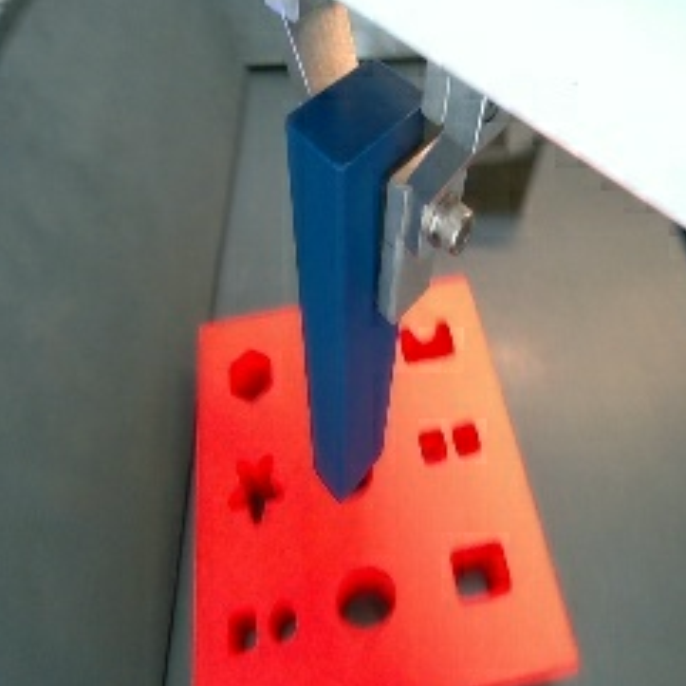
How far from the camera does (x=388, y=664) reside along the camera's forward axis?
262 millimetres

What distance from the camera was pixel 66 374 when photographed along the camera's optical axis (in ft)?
1.026

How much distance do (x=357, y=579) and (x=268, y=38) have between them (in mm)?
542

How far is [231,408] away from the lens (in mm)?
337

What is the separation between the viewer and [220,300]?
17.55 inches

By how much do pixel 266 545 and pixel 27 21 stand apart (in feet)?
1.248

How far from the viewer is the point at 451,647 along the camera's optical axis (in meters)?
0.264

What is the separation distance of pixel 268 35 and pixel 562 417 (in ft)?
1.684

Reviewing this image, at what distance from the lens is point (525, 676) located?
0.258 m

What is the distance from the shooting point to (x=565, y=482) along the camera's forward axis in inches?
14.08

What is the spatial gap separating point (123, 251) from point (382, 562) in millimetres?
283

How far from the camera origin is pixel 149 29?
48.1 cm

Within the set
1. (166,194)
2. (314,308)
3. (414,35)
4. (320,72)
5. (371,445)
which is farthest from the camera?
(166,194)

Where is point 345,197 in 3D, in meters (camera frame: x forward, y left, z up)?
(0.117, -0.001, 0.028)

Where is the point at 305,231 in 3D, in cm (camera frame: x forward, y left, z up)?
(13.6, 1.1, 2.5)

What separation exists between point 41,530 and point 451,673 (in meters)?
0.259

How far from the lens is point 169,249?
41.5 cm

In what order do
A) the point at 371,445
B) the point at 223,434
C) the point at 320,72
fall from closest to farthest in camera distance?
the point at 320,72
the point at 371,445
the point at 223,434

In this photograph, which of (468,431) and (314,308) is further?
(468,431)

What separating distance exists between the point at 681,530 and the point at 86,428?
0.447m

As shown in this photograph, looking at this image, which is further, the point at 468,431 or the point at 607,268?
the point at 607,268

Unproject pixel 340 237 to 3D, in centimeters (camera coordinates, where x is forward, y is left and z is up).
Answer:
(12.5, 0.1, 2.2)

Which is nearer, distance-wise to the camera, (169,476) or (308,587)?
(308,587)
